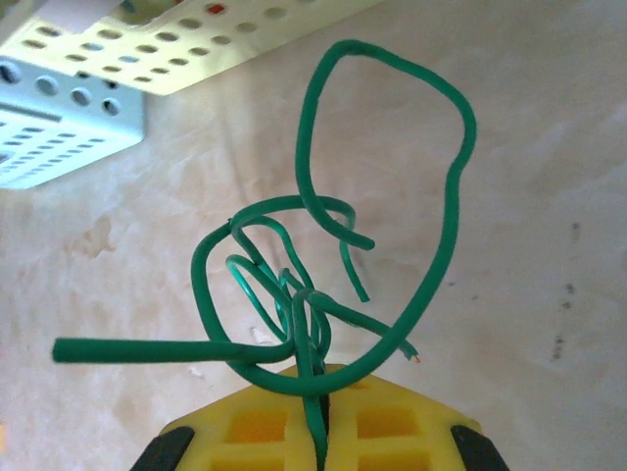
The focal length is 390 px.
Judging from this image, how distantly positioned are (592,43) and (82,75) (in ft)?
0.721

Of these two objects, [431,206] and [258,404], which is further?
[431,206]

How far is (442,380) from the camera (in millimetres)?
124

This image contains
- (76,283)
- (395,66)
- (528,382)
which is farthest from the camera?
(76,283)

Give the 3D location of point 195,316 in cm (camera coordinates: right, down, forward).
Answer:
(-6.1, 4.0, 19.9)

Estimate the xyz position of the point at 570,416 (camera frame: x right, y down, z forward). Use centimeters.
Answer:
(7.0, 4.8, 10.4)

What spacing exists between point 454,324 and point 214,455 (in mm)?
89

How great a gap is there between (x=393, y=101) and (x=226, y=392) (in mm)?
149

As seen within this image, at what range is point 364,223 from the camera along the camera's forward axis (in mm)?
142

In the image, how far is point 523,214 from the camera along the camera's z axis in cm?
11.2

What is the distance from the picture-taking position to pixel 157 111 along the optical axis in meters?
0.225

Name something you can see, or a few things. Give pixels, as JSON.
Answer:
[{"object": "green cables", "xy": [322, 285]}]

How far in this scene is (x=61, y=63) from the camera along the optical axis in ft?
0.552

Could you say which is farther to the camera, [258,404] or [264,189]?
[264,189]

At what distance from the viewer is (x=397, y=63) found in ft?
0.434

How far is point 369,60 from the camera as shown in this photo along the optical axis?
0.470 ft

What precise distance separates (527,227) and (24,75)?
8.52 inches

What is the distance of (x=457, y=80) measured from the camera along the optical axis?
0.124 metres
